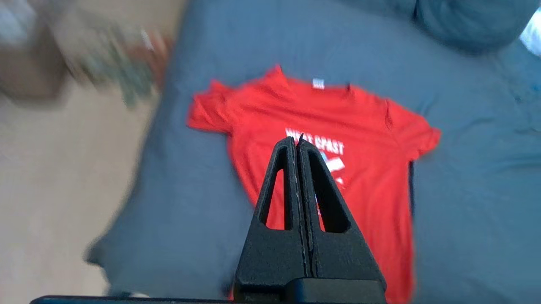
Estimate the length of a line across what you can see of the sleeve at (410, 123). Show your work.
Real span ≈ 14.3 cm
Endpoints: (397, 104), (428, 151)
Span in pixels = √((428 − 397)² + (151 − 104)²) = 56 px
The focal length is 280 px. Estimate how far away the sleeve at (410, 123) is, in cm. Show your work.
Depth = focal length × real span / span in pixels = 280 × 14.3 / 56 = 71.5 cm
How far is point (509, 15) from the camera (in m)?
0.90
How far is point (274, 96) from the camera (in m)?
0.58
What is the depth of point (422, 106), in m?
0.75
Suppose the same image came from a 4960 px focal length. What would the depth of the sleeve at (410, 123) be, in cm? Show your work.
Depth = focal length × real span / span in pixels = 4960 × 14.3 / 56 = 1266.6 cm
